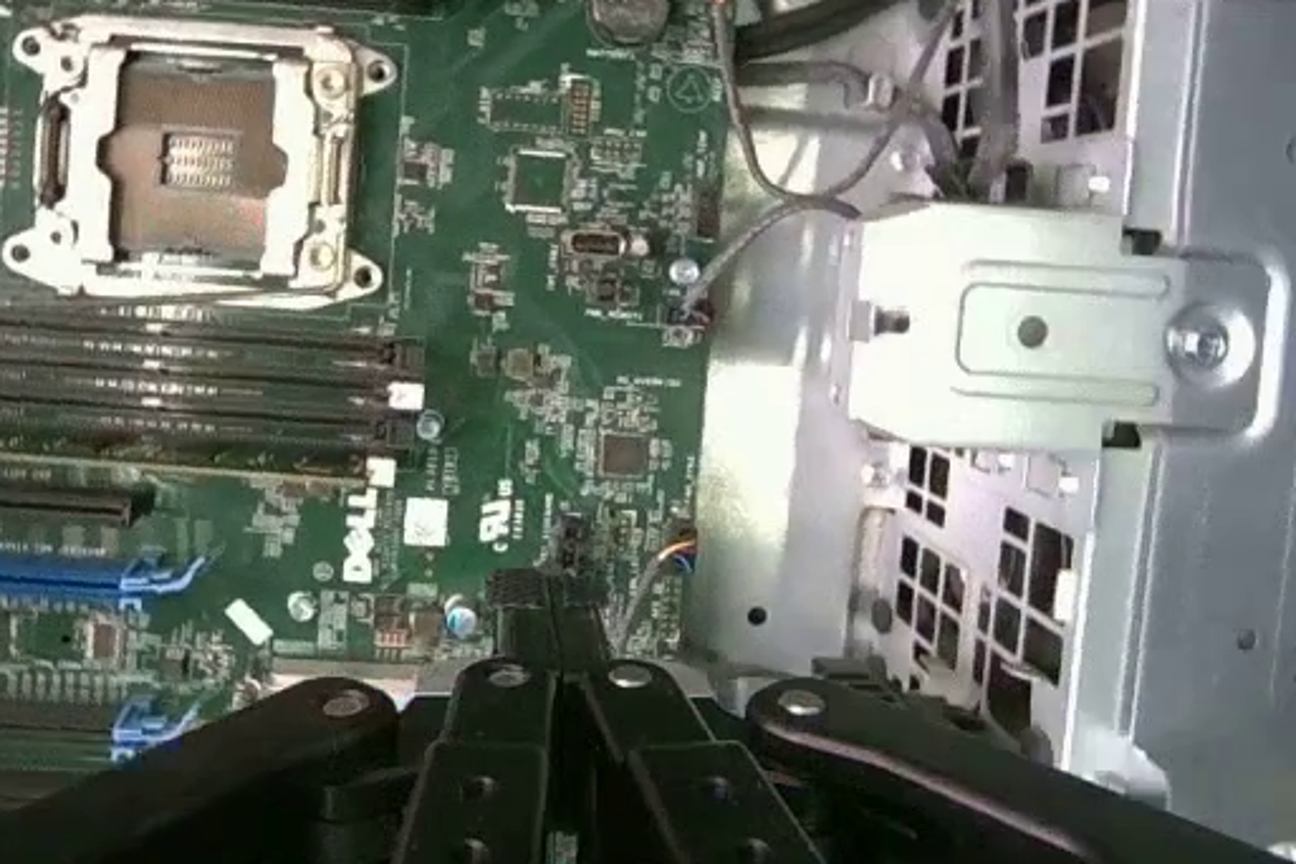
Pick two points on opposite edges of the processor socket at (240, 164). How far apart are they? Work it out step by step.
Physical size: about 8.5 cm
Endpoints: (37, 152), (352, 172)
Size in pixels = sqrt((352 - 37)^2 + (172 - 152)^2) = 316 px
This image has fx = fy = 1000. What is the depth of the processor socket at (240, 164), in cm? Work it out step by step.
Distance from the camera = focal length * physical size / size in pixels = 1000 * 8.5 / 316 = 26.9 cm
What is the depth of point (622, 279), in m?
0.275
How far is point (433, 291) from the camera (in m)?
0.274
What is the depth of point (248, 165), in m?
0.268
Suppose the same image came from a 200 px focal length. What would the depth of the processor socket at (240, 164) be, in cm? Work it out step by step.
Distance from the camera = focal length * physical size / size in pixels = 200 * 8.5 / 316 = 5.4 cm
